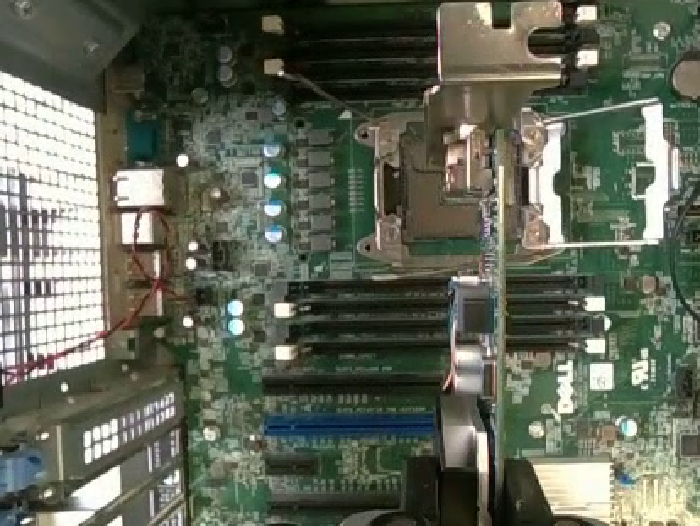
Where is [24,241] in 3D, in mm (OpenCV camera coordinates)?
(-117, -8, 253)

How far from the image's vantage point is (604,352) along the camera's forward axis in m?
0.313

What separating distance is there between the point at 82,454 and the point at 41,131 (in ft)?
0.405

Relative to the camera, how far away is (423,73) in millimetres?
327

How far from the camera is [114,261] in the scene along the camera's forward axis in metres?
0.320

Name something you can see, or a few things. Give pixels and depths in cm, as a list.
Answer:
- gpu (462,427): 14.4 cm

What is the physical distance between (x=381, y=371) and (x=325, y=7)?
0.593 feet

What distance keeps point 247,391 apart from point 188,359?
34 millimetres

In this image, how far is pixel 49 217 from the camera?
0.271 m

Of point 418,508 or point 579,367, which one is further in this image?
point 579,367

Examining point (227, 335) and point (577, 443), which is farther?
point (227, 335)

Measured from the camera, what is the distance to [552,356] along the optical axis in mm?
317

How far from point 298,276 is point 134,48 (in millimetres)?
136

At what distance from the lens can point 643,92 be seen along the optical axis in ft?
1.020

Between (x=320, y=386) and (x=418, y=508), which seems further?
(x=320, y=386)

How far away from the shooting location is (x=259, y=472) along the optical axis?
34.0 cm

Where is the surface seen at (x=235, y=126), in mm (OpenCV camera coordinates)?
(-56, -68, 342)

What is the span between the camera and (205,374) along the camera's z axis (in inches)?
13.57
